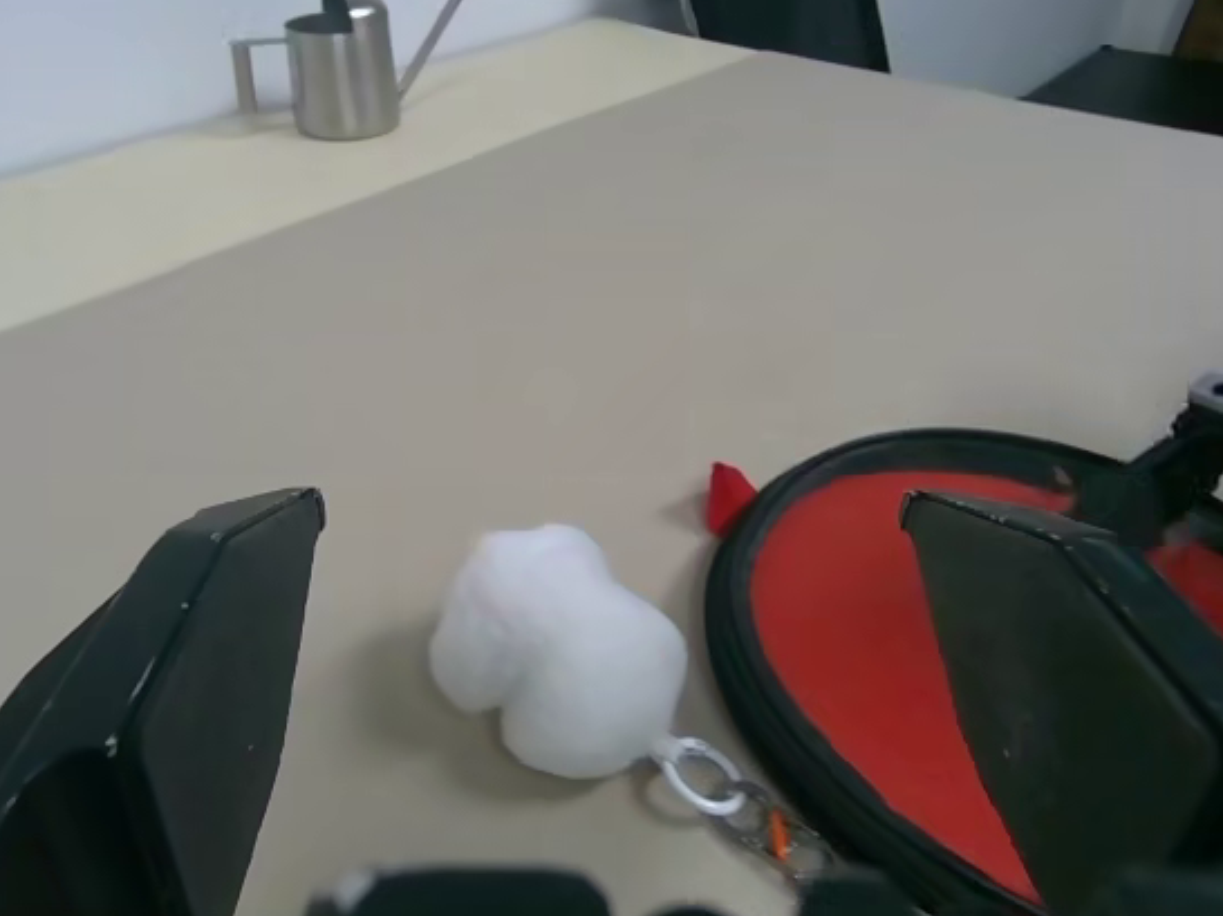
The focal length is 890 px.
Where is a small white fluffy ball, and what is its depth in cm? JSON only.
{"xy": [556, 652], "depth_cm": 21.0}
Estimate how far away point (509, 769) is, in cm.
21.8
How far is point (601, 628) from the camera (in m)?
0.211
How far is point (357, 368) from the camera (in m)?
0.368
